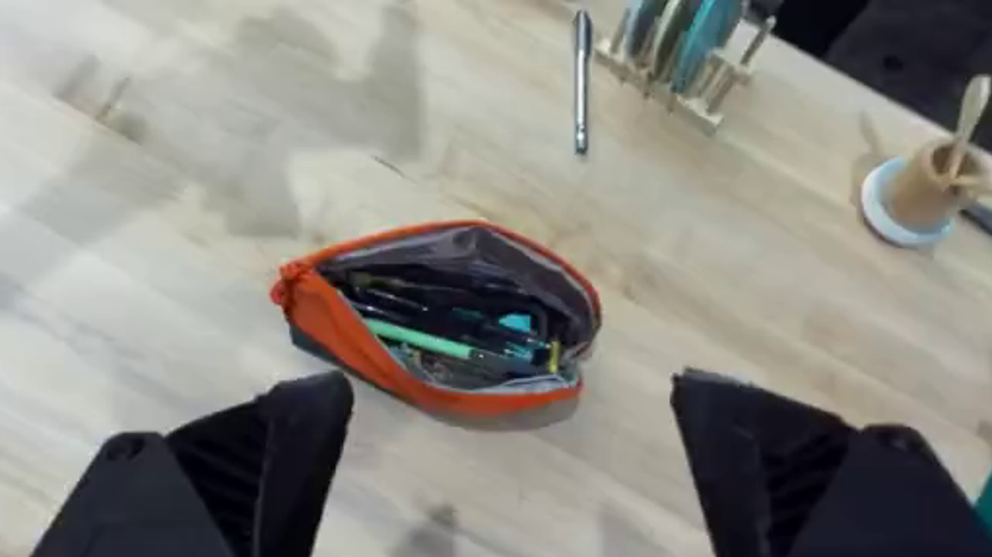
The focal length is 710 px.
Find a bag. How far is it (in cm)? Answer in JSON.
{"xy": [453, 274], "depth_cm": 52.4}
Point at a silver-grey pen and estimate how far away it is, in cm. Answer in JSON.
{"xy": [583, 28], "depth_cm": 63.8}
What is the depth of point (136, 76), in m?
0.574
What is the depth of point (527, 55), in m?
0.631
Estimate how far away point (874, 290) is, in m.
0.611
